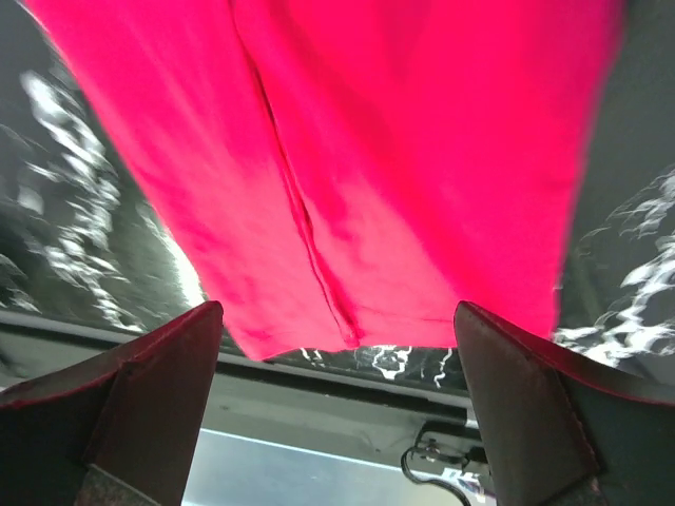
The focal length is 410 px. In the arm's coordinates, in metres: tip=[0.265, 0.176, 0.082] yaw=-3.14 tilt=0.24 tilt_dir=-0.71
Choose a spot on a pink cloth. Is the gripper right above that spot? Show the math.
Pink cloth: pixel (360, 166)
Where the gripper would land: (364, 204)
Gap right in the picture ≈ -0.002 m
Gap up in the picture ≈ 0.022 m
Picture right, in the arm's axes = (cos(yaw), sin(yaw)) = (cos(-3.14), sin(-3.14)) = (-1.000, -0.002)
Picture up, in the arm's axes = (-sin(yaw), cos(yaw)) = (0.002, -1.000)
Move = gap right × picture right + gap up × picture up = -0.002 × (-1.000, -0.002) + 0.022 × (0.002, -1.000) = (0.002, -0.022) m
New position = tip + move = (0.265, 0.176) + (0.002, -0.022) = (0.267, 0.154) m
Distance to move = √(0.002² + (-0.022)²) = 0.022 m
Lined up (within 0.02 m)? 0.022 ≥ 0.02, so no
